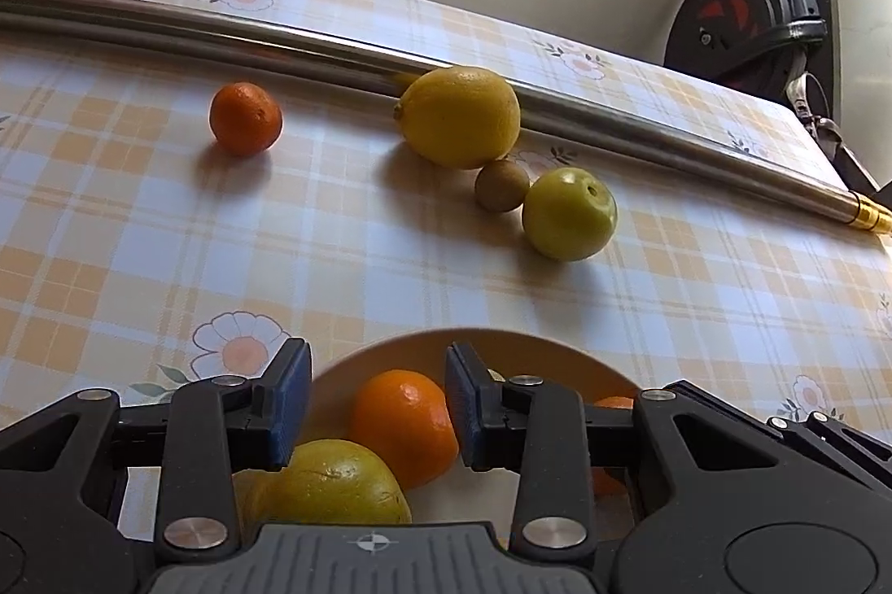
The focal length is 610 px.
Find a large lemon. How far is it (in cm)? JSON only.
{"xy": [460, 116], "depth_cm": 29.6}
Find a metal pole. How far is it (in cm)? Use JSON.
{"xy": [94, 18], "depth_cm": 30.9}
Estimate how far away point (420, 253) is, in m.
0.28
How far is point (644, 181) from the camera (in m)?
0.38
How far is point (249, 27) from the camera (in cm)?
32.3
